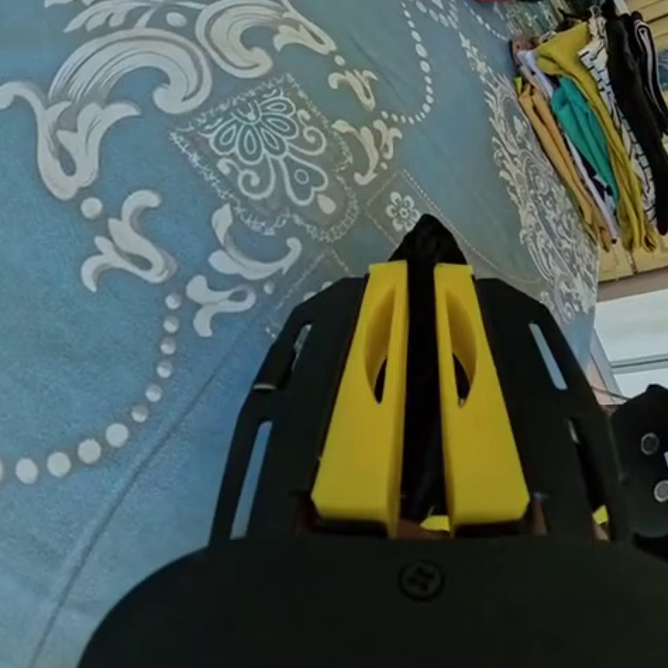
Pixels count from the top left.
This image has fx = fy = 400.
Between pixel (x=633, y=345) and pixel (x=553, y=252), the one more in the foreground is pixel (x=553, y=252).
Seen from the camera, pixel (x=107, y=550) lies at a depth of 0.169 metres.
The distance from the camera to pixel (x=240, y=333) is 0.231 metres.
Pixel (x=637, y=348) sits 2.003 metres from the camera.
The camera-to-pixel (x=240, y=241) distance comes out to 0.236 metres.
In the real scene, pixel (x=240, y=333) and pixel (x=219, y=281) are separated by 0.032 metres, point to point.
